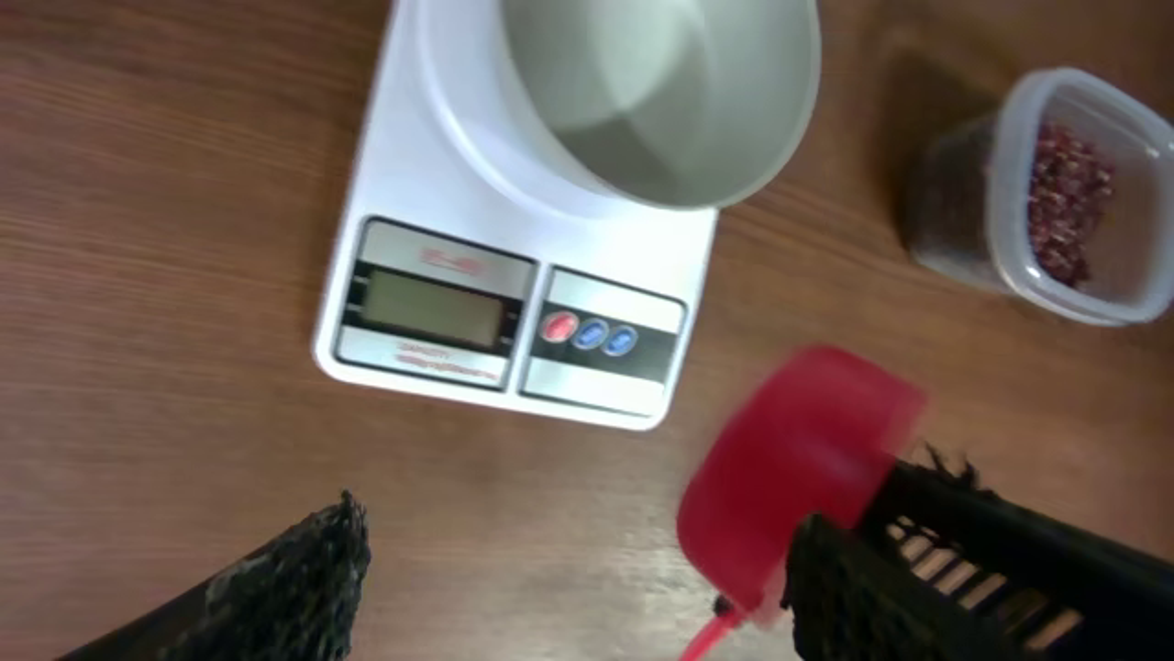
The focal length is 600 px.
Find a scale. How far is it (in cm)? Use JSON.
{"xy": [516, 281], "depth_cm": 24.0}
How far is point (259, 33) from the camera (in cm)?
21.7
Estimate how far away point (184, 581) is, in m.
0.216
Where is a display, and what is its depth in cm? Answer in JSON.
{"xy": [422, 305], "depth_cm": 22.8}
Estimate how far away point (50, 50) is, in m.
0.194
